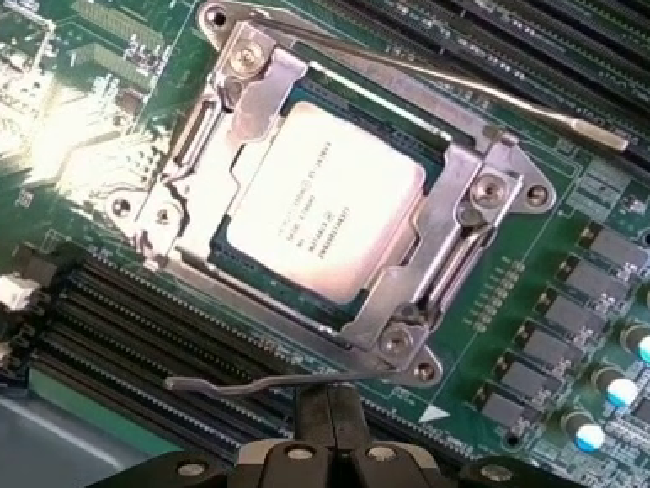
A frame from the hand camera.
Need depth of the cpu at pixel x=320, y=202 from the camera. 0.168 meters.
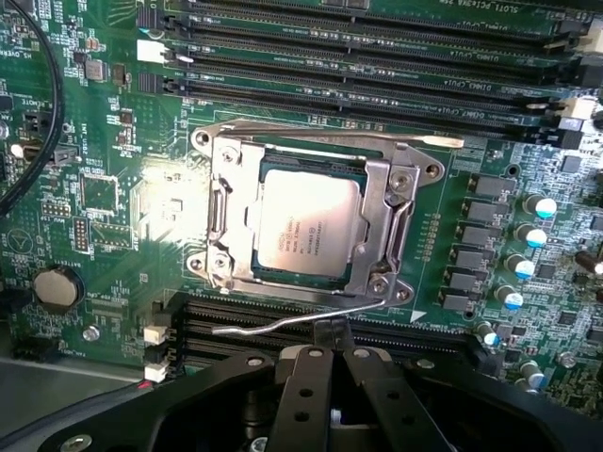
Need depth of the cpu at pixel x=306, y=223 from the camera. 0.150 meters.
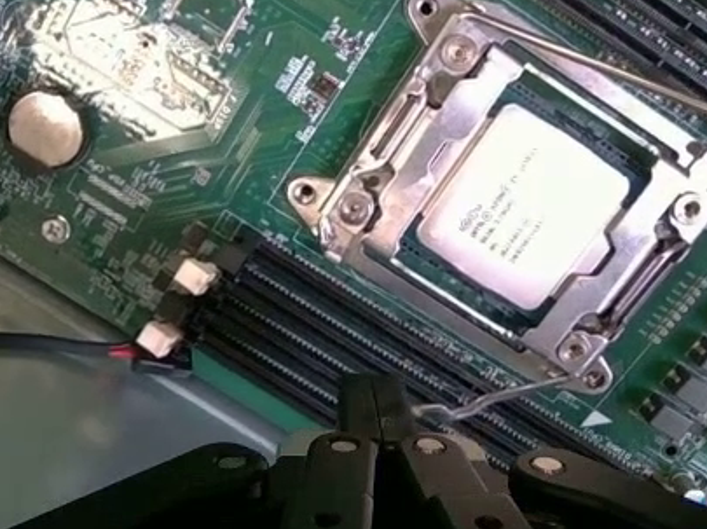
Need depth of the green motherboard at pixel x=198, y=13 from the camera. 0.167 meters.
